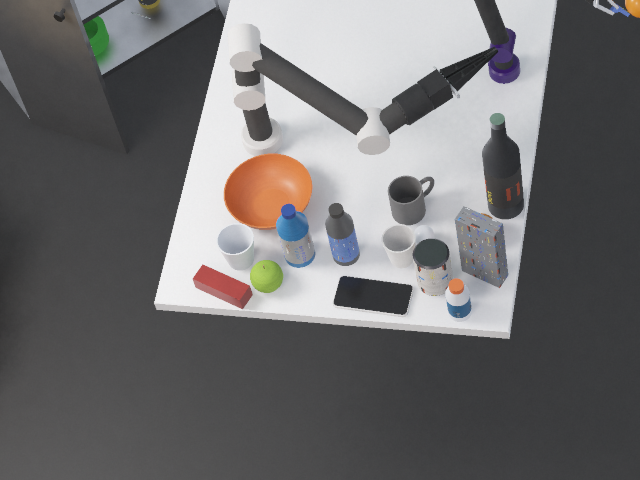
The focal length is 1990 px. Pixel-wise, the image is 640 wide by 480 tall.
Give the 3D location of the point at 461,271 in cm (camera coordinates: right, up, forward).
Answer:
(29.0, -6.5, 407.7)

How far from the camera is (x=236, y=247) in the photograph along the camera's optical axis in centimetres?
417.2

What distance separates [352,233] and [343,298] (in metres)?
0.14

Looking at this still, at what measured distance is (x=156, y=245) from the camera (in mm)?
4955

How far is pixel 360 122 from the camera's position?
4060 mm

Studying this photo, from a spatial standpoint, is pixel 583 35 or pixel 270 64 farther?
pixel 583 35

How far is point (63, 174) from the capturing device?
201.40 inches

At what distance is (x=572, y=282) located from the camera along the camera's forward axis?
15.531ft

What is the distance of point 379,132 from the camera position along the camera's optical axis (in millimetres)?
4048

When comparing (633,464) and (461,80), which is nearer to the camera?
(461,80)

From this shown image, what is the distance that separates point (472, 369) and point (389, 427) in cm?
24.1

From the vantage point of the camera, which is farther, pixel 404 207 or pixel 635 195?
pixel 635 195

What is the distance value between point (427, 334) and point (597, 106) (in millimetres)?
774

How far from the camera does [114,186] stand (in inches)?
199.71

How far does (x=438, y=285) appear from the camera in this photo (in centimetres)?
401.7

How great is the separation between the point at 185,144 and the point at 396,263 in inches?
46.66

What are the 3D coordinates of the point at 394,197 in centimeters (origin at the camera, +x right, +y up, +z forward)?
(15.6, 8.9, 416.7)
